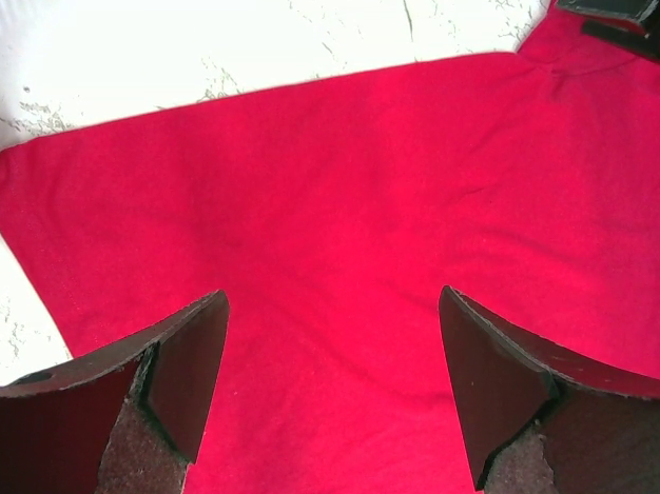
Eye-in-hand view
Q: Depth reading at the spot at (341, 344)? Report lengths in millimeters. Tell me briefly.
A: Along the camera's viewing axis, the spot at (341, 344) is 317 mm out.
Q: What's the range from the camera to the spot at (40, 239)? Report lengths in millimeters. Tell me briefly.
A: The depth of the spot at (40, 239) is 255 mm.
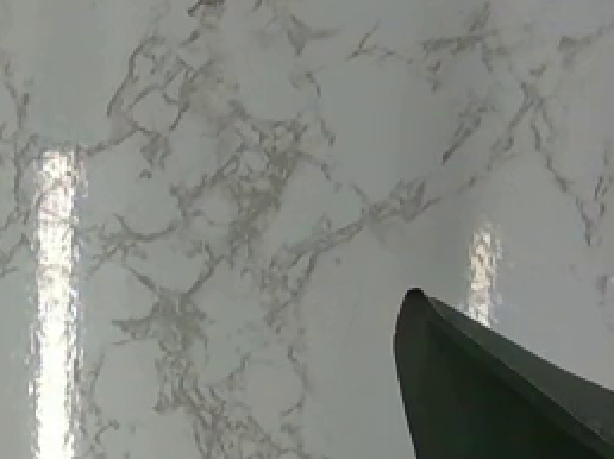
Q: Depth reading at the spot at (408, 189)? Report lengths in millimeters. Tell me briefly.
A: Along the camera's viewing axis, the spot at (408, 189) is 325 mm out.
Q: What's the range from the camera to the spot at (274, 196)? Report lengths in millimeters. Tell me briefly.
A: The depth of the spot at (274, 196) is 329 mm.
